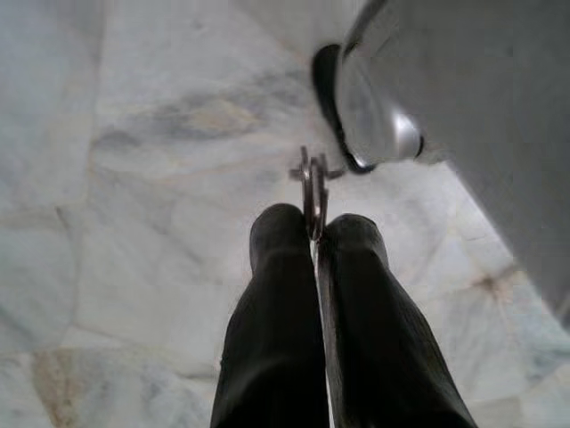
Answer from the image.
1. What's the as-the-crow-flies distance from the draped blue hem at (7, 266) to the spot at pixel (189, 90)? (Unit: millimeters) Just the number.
no draped blue hem visible
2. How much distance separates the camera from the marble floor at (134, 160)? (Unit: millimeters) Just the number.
611
